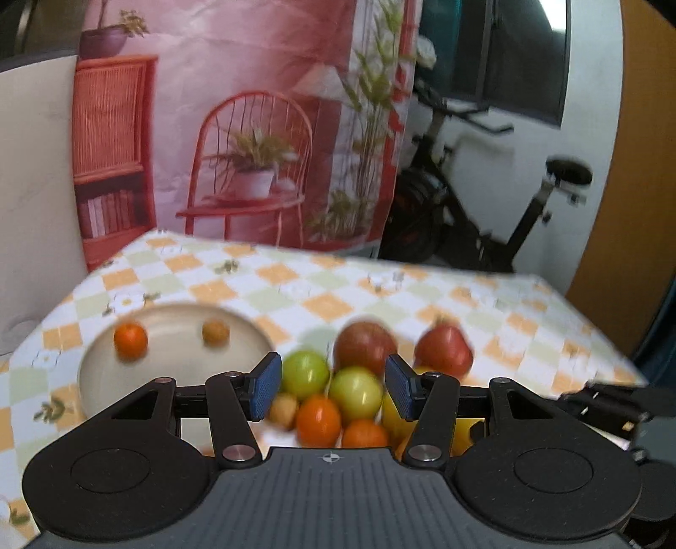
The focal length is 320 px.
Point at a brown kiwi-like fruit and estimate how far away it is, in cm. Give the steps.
Position in the image: (216, 333)
Opposite edges: (216, 319), (216, 348)
Size in the image = 348 - 319 = 29 px
True size: about 3.0 cm
Depth = focal length * true size / size in the image = 320 * 3.0 / 29 = 33.1 cm
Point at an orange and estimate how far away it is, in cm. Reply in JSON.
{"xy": [318, 420], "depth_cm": 22.8}
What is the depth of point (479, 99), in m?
1.389
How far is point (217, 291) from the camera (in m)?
0.420
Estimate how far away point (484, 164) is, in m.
1.386
